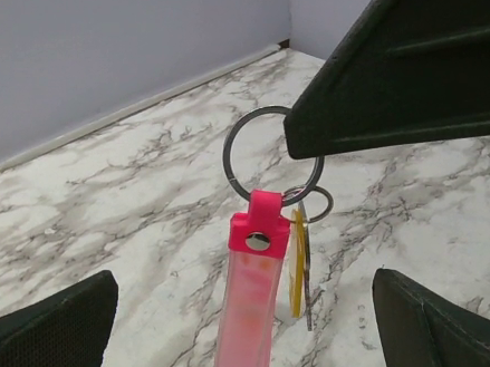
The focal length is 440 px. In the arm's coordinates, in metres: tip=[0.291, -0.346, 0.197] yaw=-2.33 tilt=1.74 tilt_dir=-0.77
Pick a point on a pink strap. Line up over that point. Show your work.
Pink strap: pixel (253, 269)
Going straight down, the gripper lands at: (245, 280)
Offset right in the image ≈ 0.003 m
Offset up in the image ≈ -0.004 m
Image right, in the arm's axes = (cos(yaw), sin(yaw)) = (cos(-2.33), sin(-2.33)) = (-0.688, -0.725)
Image up, in the arm's axes = (-sin(yaw), cos(yaw)) = (0.725, -0.688)
Move = offset right × image right + offset up × image up = 0.003 × (-0.688, -0.725) + (-0.004) × (0.725, -0.688) = (-0.005, 0.001) m
New position = tip + move = (0.291, -0.346) + (-0.005, 0.001) = (0.286, -0.345) m
Length of the move = √((-0.005)² + 0.001²) = 0.005 m
Lined up before moving (within 0.02 m)? 0.005 < 0.02, so yes
